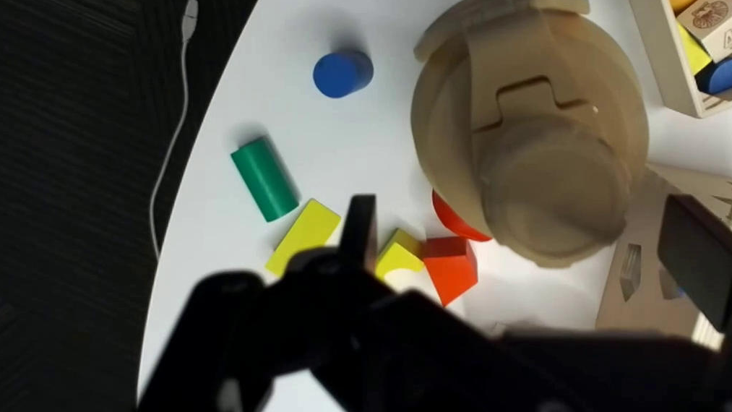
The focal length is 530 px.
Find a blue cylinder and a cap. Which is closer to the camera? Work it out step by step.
Blue cylinder: at (340, 73), depth ≈ 34.5 cm
Cap: at (554, 191), depth ≈ 14.2 cm
Depths: 14.2 < 34.5
Closer to the camera: cap
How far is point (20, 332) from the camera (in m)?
1.427
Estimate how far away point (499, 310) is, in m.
0.440
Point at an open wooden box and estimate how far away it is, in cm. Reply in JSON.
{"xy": [661, 11], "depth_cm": 32.9}
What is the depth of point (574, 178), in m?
0.141
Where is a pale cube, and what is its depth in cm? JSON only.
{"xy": [719, 24], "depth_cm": 33.8}
